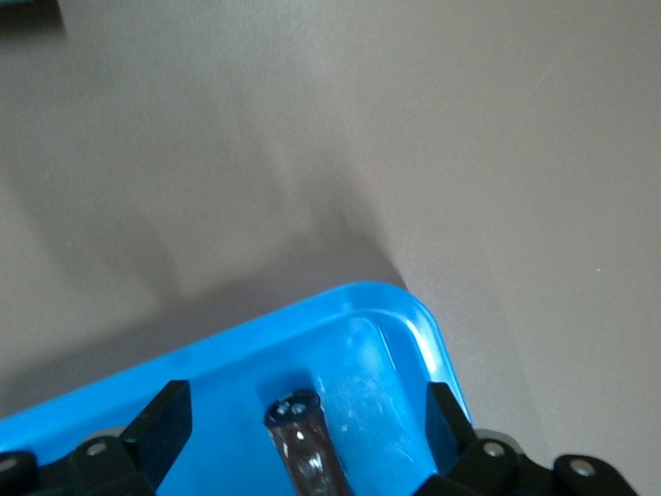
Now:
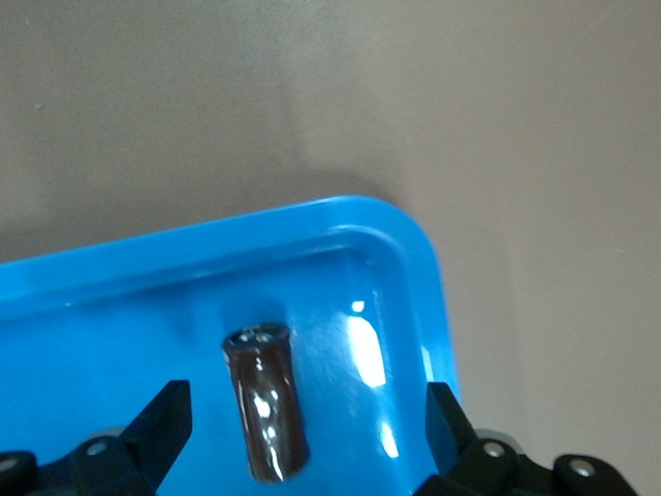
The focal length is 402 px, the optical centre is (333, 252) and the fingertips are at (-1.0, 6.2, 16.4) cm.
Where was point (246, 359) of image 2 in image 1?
[287, 433]
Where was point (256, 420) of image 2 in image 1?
[304, 480]
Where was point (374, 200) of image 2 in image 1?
[373, 283]
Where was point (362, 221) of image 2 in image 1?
[366, 303]
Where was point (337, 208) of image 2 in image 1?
[342, 295]
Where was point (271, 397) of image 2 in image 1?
[314, 460]
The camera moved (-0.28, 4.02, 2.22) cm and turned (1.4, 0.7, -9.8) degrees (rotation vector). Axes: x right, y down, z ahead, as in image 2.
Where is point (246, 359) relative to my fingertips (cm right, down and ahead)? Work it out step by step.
Match in image 1: (287, 433)
Lens distortion: small
Without the rotation = (287, 433) rotated by (-1.4, -0.7, 9.8) degrees = (250, 434)
Parallax in y = 434 - 359 = 75 px
Pixels from centre = 434 - 252 = 182 px
Depth = (focal length * move down - pixels from centre * move ahead) / parallax = (402 * 4.02 - 182 * 2.22) / 75 = (1616.04 - 404.04) / 75 = 1212 / 75 = 16.2 cm
Right of the camera = (x - centre x) * depth / focal length = (246 - 333) * 16.2 / 402 = -3.5 cm
Down from the camera = (y - centre y) * depth / focal length = (359 - 252) * 16.2 / 402 = 4.3 cm
From the fingertips = (right, down, depth) - fingertips = (-3.5, 4.3, 16.2) - (-1.0, 6.2, 16.4) = (-2.5, -1.9, -0.2) cm
Between the fingers? no
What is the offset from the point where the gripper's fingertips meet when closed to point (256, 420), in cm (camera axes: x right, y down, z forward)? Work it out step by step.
Match in image 1: (304, 480)
Lens distortion: small
Without the rotation = (304, 480) rotated by (-1.4, -0.7, 9.8) degrees = (259, 485)
Parallax in y = 485 - 420 = 65 px
Pixels from centre = 485 - 252 = 233 px
Depth = (focal length * move down - pixels from centre * move ahead) / parallax = (402 * 4.02 - 233 * 2.22) / 65 = (1616.04 - 517.26) / 65 = 1098.78 / 65 = 16.9 cm
Right of the camera = (x - centre x) * depth / focal length = (256 - 333) * 16.9 / 402 = -3.2 cm
Down from the camera = (y - centre y) * depth / focal length = (420 - 252) * 16.9 / 402 = 7.1 cm
From the fingertips = (right, down, depth) - fingertips = (-3.2, 7.1, 16.9) - (-1.0, 6.2, 16.4) = (-2.2, 0.9, 0.5) cm
Between the fingers? maybe
